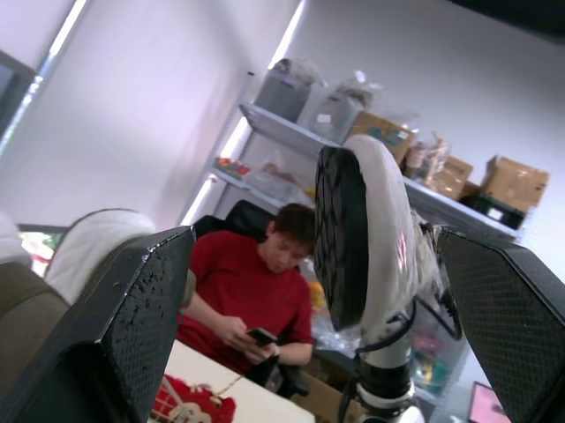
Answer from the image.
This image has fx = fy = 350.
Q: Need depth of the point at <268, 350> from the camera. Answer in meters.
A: 1.016 meters
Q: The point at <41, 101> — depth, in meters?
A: 0.967 meters
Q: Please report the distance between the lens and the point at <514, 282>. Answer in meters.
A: 0.068 meters
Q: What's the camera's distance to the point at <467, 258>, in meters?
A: 0.088 meters
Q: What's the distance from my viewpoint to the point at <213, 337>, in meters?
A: 1.037 meters
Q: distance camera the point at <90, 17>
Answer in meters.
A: 1.003 meters
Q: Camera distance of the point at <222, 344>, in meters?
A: 1.040 meters
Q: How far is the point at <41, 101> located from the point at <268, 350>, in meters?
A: 0.960 meters
